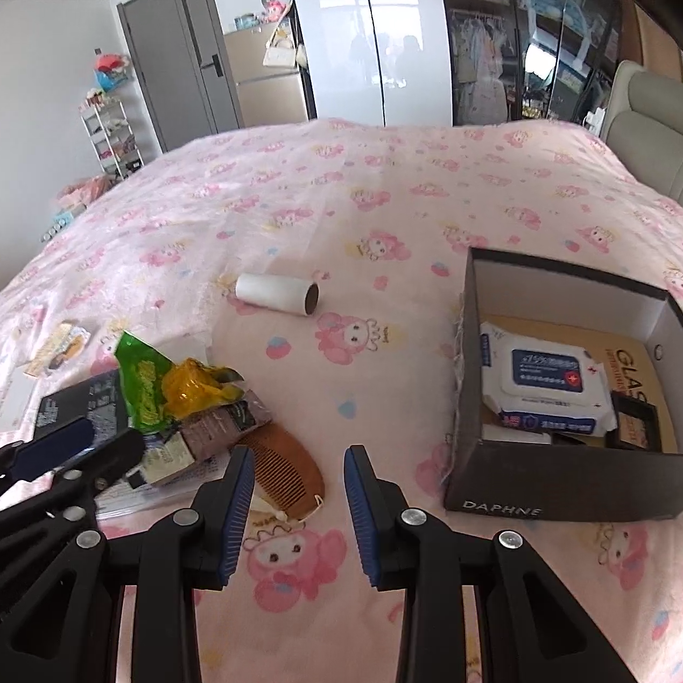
If this photo were flipped top to bottom, would the black shoebox appear to the left or right of the white roll?
right
Which wording, farther from or closer to, turns 'the black shoebox is ___ the lens than the wipes pack' into a correct statement?
closer to
Consider two statements: the wipes pack is to the right of the white roll, and the wipes pack is to the left of the white roll. Which statement fails, the second claim or the first claim?
the second claim
Suppose the image is cut down the middle and the two halves trade places. Would the black shoebox then sit in the left-hand half?
yes
If the left and right halves of the photo were swapped, would the yellow wrapper end up in the left half?
no
For a time-of-flight sensor at the lens, would the black shoebox or the wipes pack return its echo later? Answer the wipes pack or the black shoebox.
the wipes pack
